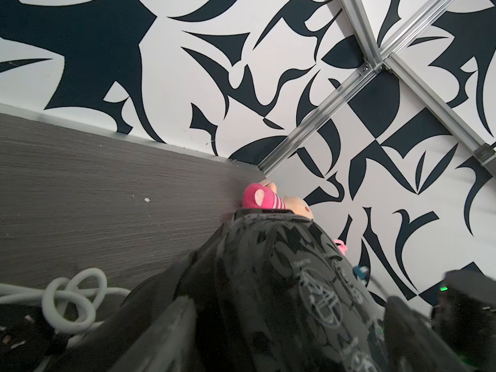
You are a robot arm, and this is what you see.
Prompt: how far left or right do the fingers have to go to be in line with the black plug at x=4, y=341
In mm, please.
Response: left 191

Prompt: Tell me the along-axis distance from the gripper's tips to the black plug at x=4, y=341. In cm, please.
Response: 5.0

